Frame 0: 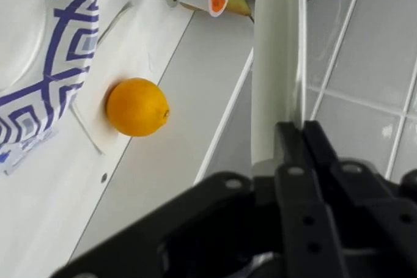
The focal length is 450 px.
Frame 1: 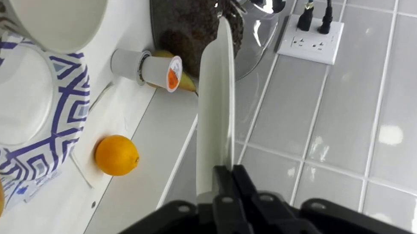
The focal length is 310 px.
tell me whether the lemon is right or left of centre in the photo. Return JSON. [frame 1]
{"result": "left"}
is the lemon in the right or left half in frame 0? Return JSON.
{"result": "left"}
